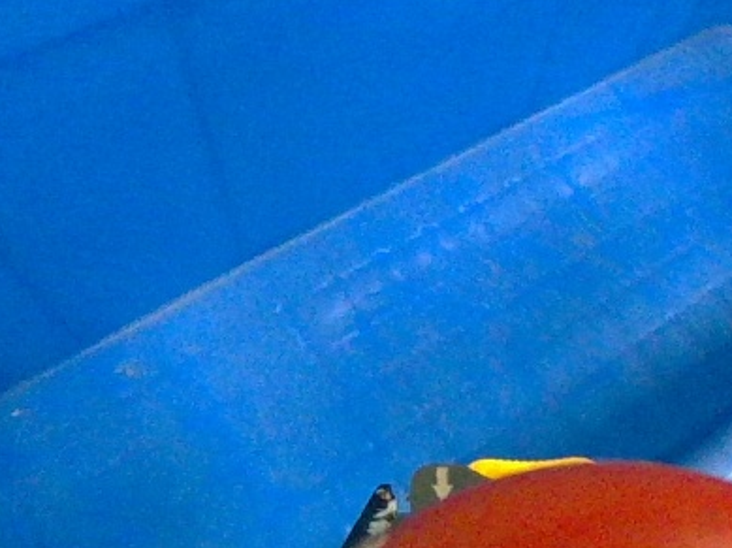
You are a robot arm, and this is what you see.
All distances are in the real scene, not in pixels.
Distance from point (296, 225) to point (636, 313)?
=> That's roughly 13.9 cm.
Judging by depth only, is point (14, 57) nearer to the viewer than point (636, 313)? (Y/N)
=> Y.
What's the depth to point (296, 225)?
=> Point (296, 225) sits about 29.9 cm away.
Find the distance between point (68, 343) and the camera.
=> The camera is 27.5 cm from point (68, 343).
